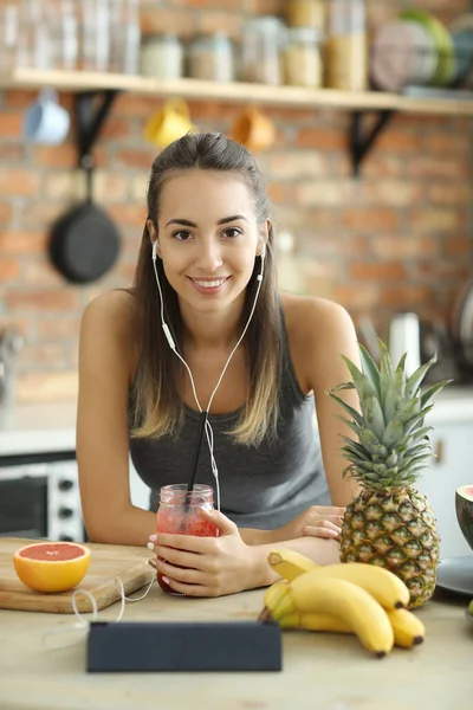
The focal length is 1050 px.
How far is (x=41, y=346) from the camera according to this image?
328cm

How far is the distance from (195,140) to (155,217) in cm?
15

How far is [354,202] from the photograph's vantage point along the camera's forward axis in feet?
12.4

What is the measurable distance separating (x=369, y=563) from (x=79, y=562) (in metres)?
0.37

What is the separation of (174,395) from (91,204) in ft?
4.81

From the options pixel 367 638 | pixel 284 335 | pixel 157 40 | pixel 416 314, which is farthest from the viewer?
pixel 416 314

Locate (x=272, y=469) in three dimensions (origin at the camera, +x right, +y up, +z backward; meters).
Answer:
(0.07, -0.22, -2.02)

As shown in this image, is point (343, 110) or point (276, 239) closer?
point (276, 239)

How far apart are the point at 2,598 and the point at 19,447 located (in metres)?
1.36

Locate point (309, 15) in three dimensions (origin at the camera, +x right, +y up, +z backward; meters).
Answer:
(0.24, 1.12, -3.45)

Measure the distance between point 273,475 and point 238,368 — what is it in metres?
0.22

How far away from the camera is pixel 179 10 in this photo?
3.41 metres

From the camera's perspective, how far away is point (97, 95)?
321 cm

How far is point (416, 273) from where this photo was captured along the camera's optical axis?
3.91 m

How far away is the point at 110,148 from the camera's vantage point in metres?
3.35

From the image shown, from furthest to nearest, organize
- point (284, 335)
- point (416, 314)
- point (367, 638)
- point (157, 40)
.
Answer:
point (416, 314)
point (157, 40)
point (284, 335)
point (367, 638)

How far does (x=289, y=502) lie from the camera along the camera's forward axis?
6.99 ft

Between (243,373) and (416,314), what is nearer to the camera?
(243,373)

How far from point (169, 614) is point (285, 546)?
0.90 feet

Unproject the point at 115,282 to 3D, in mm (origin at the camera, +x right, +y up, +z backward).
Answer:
(-392, 235, -3389)

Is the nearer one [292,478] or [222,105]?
[292,478]

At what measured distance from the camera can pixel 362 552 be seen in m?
1.30

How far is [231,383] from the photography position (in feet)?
6.59
